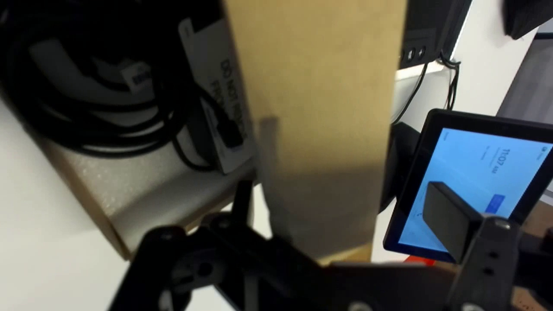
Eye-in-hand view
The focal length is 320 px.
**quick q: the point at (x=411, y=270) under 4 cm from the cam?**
Nope

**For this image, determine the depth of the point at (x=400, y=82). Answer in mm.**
~444 mm

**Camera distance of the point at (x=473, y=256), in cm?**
~9.2 cm

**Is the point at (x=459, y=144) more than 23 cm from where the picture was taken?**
Yep

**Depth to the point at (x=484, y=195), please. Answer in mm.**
~441 mm

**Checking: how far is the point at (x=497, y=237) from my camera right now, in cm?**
~10.7 cm

